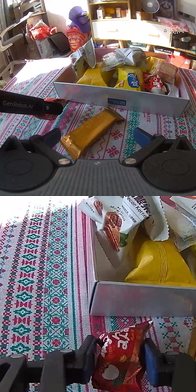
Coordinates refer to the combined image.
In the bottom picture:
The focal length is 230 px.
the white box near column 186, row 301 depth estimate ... 0.185m
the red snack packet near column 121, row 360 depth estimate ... 0.122m
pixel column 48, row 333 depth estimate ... 0.183m
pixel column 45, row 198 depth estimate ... 0.300m
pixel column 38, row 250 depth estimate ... 0.239m
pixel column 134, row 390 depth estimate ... 0.119m
